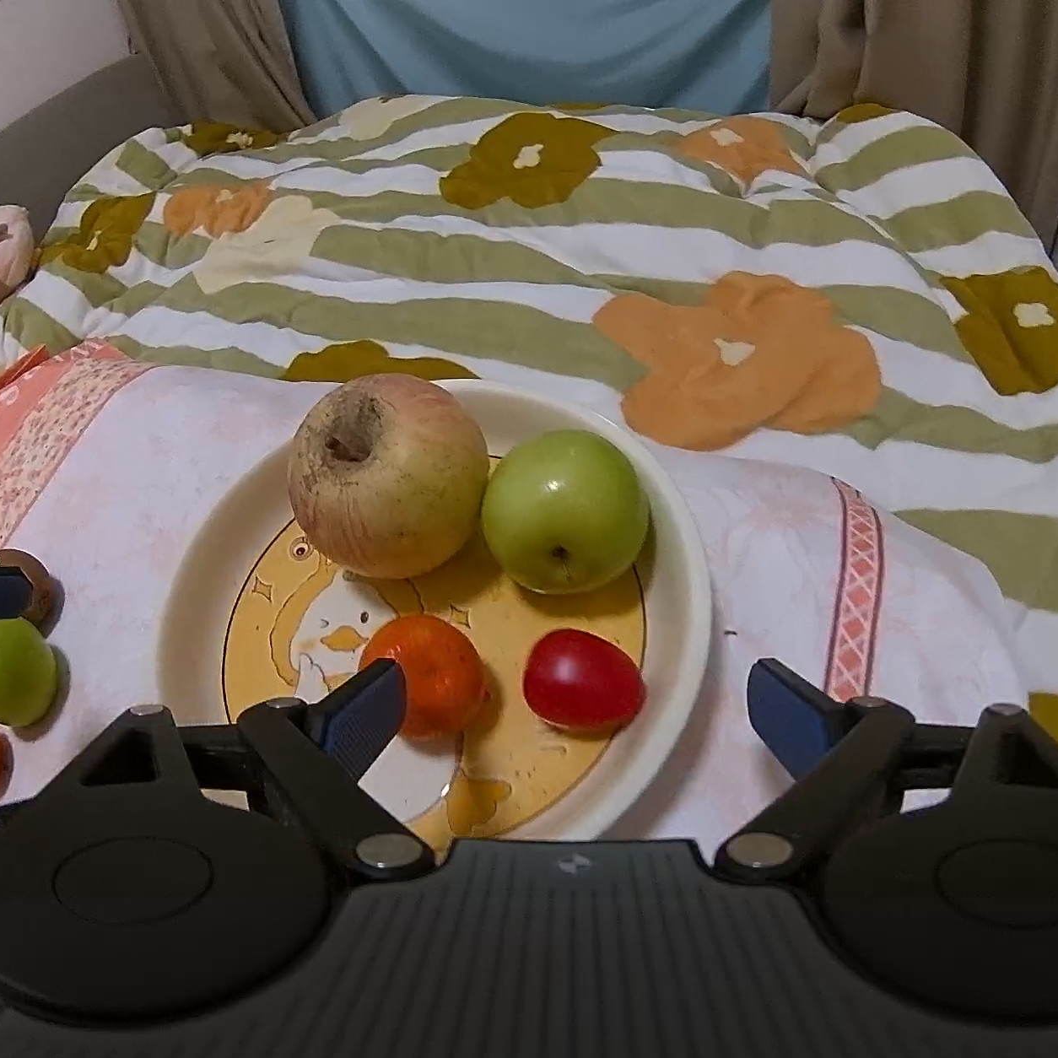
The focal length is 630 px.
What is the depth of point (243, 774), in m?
0.082
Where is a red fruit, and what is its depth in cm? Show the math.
Position in the image: (582, 680)
Edges: (527, 661), (640, 710)
Size in pixels = sqrt((640 - 527)^2 + (710 - 661)^2) = 123 px
Real size: about 3.7 cm
Distance = focal length * real size / size in pixels = 630 * 3.7 / 123 = 19.0 cm
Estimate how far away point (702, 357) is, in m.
0.564
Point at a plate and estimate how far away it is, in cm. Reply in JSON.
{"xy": [682, 541], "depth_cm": 20.1}
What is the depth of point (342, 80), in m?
1.245
